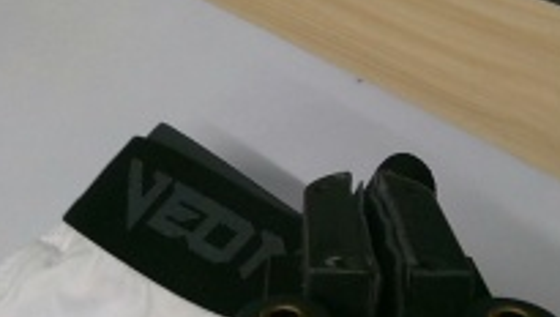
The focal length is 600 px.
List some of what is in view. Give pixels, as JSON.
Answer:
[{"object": "waistband", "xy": [178, 214]}]

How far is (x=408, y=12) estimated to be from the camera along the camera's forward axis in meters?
0.296

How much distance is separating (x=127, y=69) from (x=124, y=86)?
11 mm

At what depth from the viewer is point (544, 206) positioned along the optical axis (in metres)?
0.198

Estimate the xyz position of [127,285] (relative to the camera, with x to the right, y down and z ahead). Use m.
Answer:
(-0.054, 0.045, 0.212)

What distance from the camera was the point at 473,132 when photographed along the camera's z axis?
0.813 feet

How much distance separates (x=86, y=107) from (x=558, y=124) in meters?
0.206

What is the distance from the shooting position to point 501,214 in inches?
7.86

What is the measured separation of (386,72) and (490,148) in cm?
7.7

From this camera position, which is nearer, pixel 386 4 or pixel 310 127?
pixel 310 127

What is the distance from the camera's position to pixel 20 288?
223 mm

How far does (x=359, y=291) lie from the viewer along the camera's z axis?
77mm

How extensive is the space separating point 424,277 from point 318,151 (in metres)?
0.159

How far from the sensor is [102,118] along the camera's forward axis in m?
0.269

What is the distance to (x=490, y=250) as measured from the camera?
0.193 m

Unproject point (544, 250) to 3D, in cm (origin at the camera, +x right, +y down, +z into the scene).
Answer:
(8.6, 3.0, 18.8)

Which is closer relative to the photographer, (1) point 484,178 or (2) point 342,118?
(1) point 484,178
